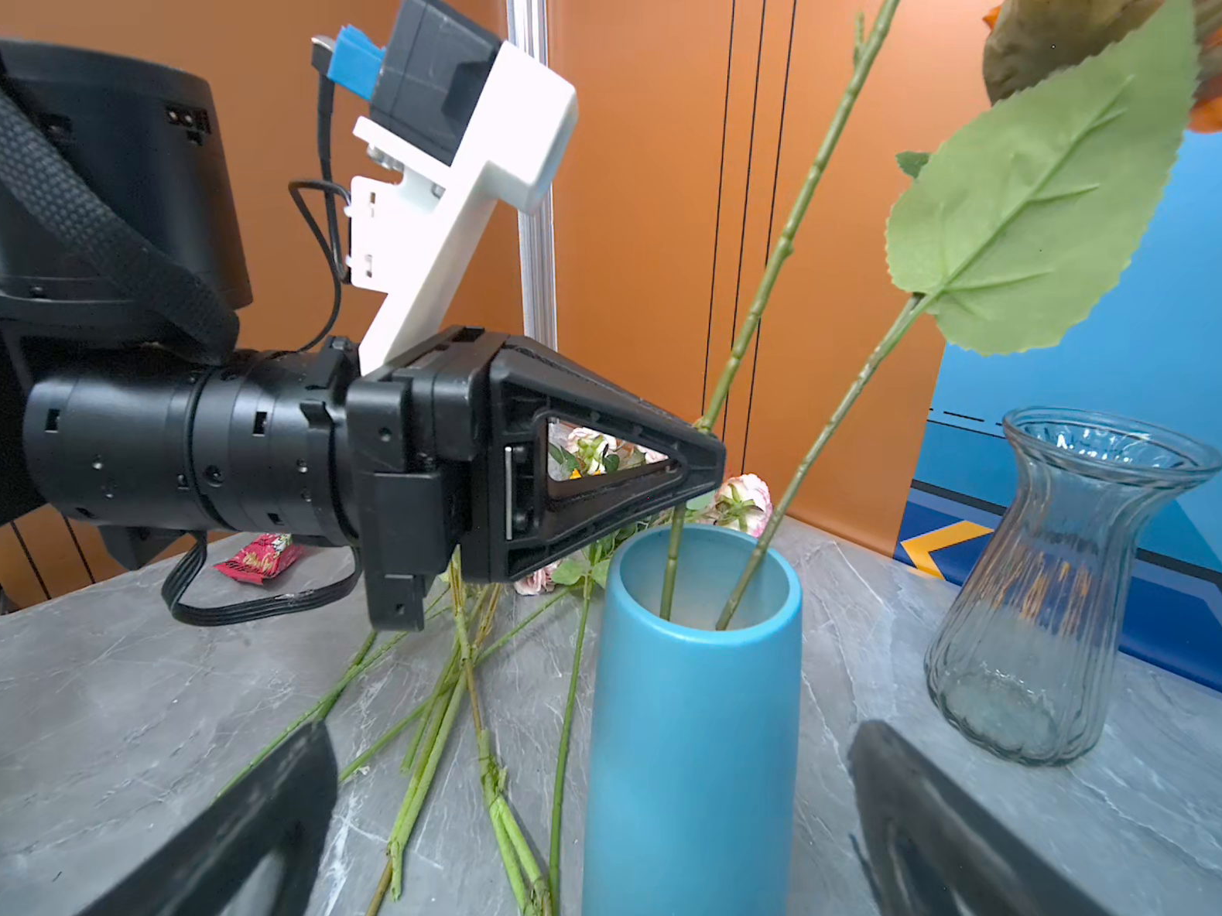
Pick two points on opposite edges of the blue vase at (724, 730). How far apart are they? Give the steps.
Real span ~ 7.6 cm
Edge pixels: (592, 723), (798, 735)
Span in pixels = sqrt((798 - 592)**2 + (735 - 723)**2) = 206 px
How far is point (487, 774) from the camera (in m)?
0.35
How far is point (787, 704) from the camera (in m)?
0.18
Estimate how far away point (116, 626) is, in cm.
48.8
